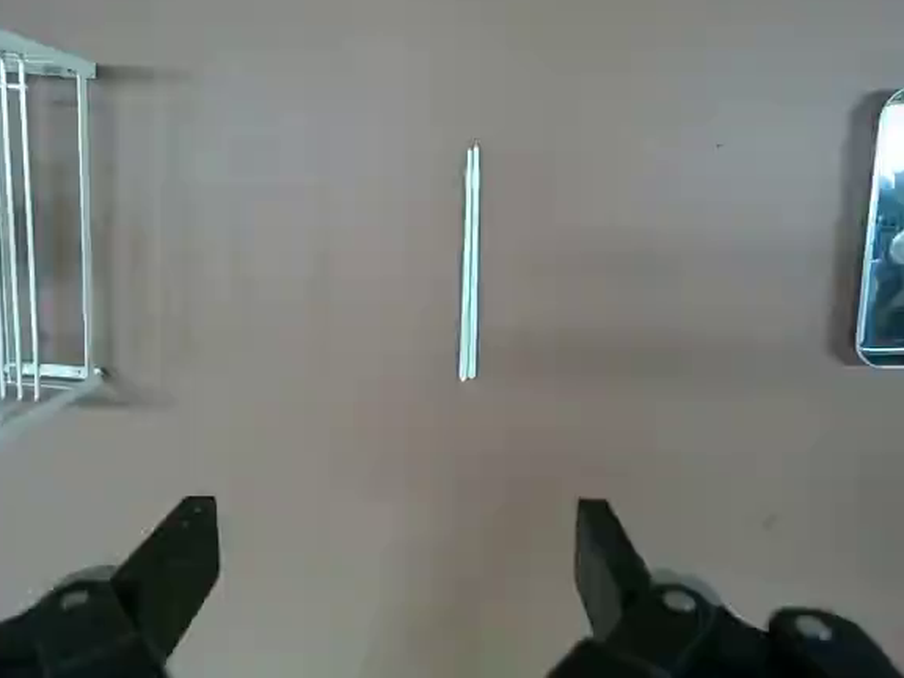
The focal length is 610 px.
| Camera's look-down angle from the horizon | 77° |
